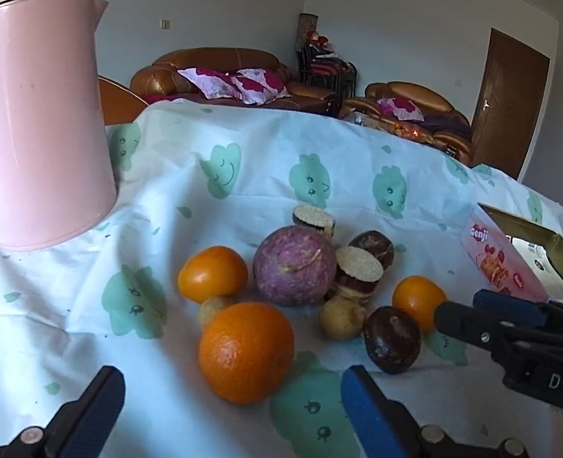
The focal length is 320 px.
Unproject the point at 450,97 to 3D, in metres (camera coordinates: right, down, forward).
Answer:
(2.314, -1.847, 3.615)

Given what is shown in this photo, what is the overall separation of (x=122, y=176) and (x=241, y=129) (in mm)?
136

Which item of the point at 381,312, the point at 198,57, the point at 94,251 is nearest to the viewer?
the point at 381,312

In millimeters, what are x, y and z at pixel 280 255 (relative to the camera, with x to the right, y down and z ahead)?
(-1, 15, 173)

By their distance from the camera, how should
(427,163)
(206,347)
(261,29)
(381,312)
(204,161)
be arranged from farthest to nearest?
(261,29)
(427,163)
(204,161)
(381,312)
(206,347)

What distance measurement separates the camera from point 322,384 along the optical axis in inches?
5.93

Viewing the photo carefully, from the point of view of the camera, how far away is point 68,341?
0.136 metres

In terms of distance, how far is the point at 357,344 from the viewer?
0.588 feet

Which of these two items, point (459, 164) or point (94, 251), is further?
point (459, 164)

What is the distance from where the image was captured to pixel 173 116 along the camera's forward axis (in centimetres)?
31.0

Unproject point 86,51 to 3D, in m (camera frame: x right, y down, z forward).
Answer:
(-0.144, -0.152, 0.190)

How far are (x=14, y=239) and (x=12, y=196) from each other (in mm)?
38

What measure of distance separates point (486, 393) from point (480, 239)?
17.6 cm

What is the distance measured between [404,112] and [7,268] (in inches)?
147.86

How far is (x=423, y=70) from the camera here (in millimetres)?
3620

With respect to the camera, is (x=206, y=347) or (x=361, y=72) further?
(x=361, y=72)

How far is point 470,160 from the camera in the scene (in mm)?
2973

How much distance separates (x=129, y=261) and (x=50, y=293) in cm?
6.0

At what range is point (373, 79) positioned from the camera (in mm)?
3993

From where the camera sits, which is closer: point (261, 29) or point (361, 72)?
point (261, 29)

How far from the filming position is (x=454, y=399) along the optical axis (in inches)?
5.91

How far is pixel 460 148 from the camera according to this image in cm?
298.1

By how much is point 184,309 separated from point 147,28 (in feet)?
9.274
